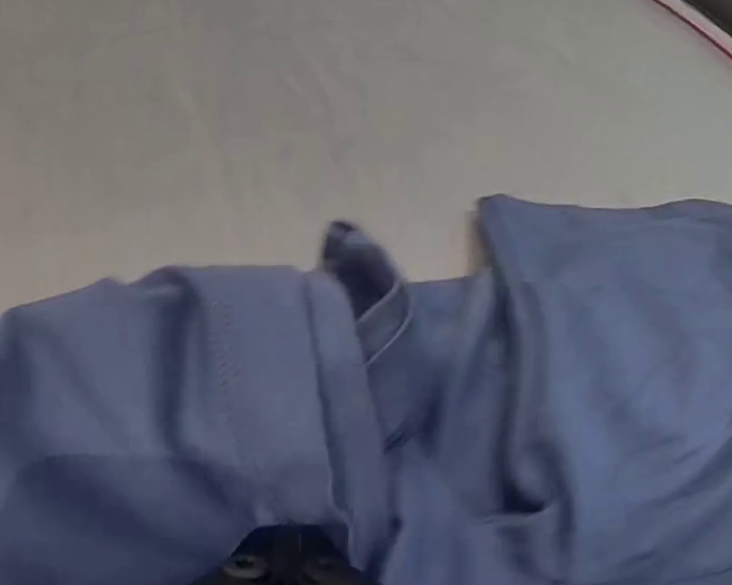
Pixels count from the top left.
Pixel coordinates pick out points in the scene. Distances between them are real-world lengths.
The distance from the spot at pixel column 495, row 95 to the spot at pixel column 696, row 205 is 14 cm.
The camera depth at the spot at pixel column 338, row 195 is 20 cm.
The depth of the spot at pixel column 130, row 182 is 18 cm.
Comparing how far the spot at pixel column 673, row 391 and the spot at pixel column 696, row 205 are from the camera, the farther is the spot at pixel column 696, row 205.
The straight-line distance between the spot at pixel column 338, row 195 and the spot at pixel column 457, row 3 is 28 cm.
